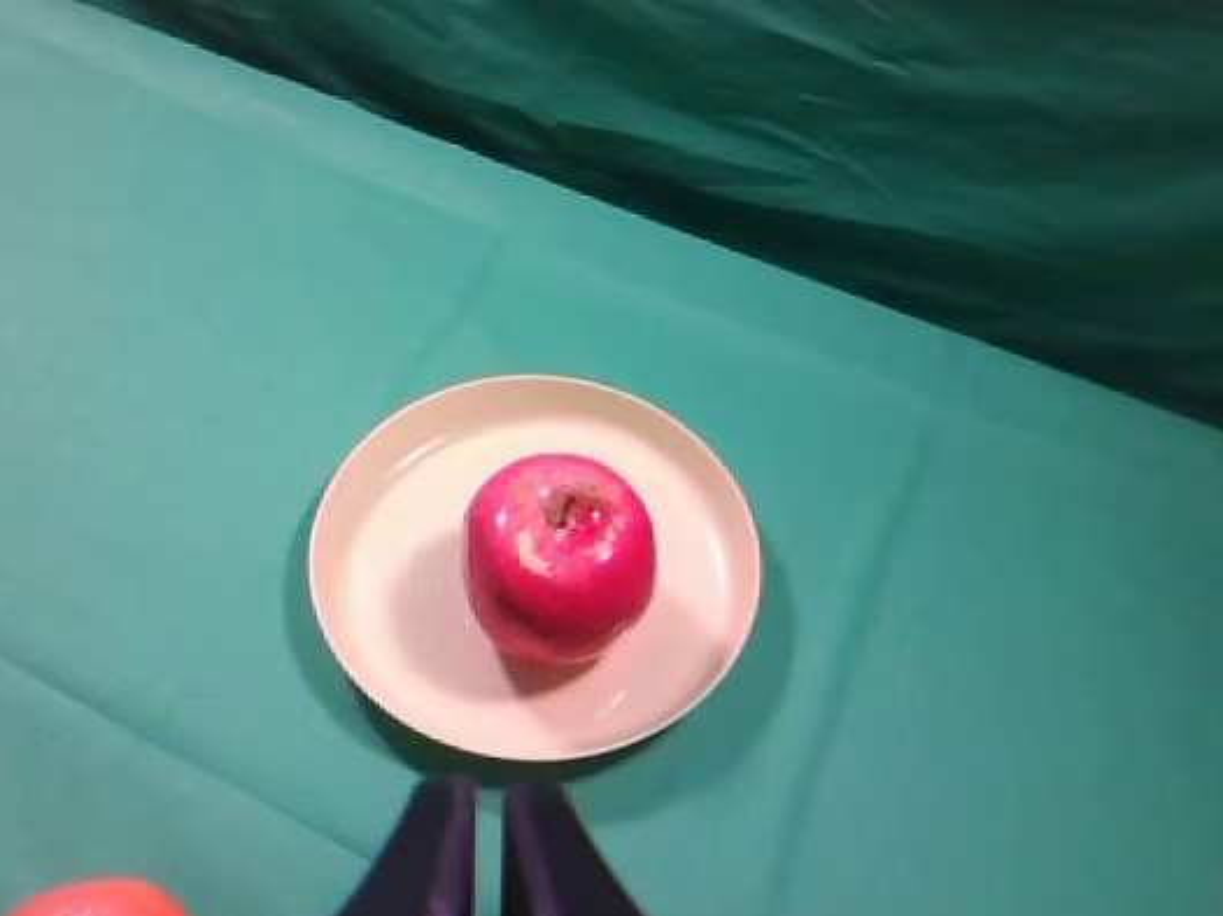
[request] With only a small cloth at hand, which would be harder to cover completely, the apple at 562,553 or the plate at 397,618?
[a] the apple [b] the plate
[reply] [b] the plate
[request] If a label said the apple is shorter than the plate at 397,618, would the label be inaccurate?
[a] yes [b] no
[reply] [b] no
